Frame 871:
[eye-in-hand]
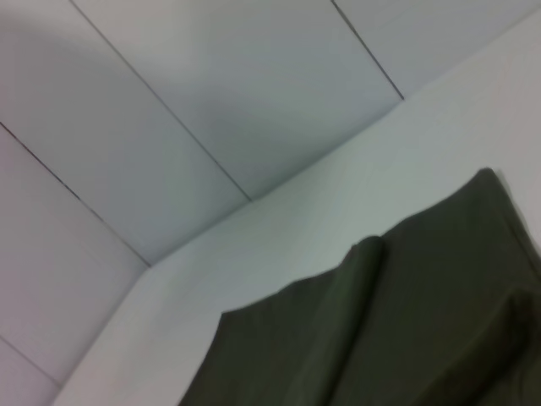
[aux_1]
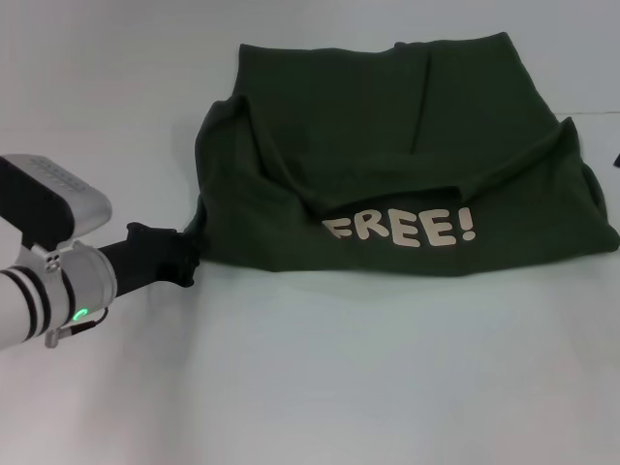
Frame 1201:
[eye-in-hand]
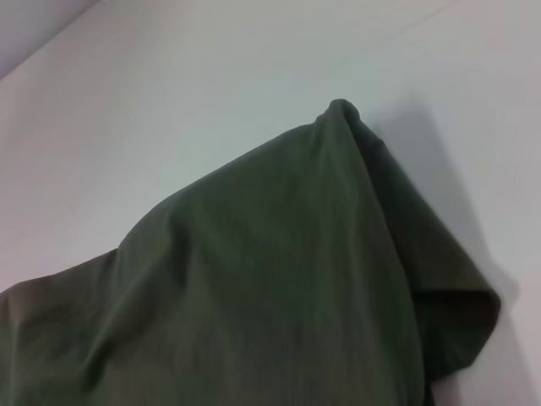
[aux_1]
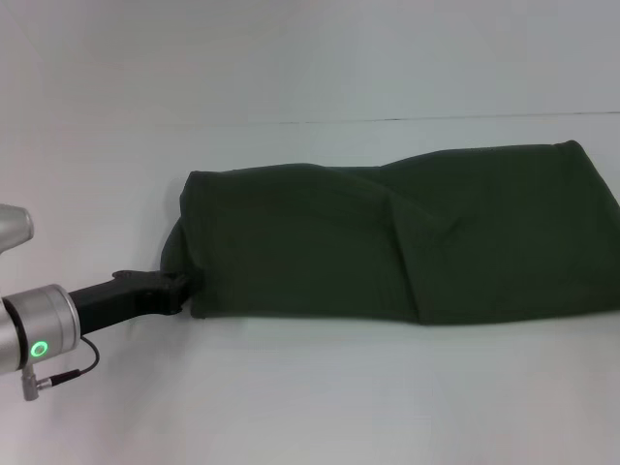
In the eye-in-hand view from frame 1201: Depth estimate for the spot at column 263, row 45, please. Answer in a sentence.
The camera sees the spot at column 263, row 45 at a depth of 496 mm.
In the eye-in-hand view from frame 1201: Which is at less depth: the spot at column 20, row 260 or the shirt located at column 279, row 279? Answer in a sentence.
Between the spot at column 20, row 260 and the shirt located at column 279, row 279, the one more in the foreground is the shirt located at column 279, row 279.
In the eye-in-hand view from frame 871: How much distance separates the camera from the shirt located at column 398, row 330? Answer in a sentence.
The estimated depth of the shirt located at column 398, row 330 from the camera is 447 mm.
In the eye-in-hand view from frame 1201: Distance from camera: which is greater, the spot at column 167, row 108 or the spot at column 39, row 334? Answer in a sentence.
Of the spot at column 167, row 108 and the spot at column 39, row 334, the one farther from the camera is the spot at column 167, row 108.
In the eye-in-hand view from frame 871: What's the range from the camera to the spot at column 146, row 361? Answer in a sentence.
The spot at column 146, row 361 lies at roughly 817 mm from the camera.
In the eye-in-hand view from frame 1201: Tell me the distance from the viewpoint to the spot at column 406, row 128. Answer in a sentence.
The spot at column 406, row 128 appears at a camera distance of 319 mm.
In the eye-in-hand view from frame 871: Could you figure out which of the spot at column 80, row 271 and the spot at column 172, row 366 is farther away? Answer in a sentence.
In terms of distance to the camera, between the spot at column 80, row 271 and the spot at column 172, row 366 the larger belongs to the spot at column 80, row 271.
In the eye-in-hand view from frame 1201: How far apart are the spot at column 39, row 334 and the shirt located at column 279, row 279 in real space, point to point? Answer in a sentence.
Measured point to point, the spot at column 39, row 334 and the shirt located at column 279, row 279 are 228 mm apart.
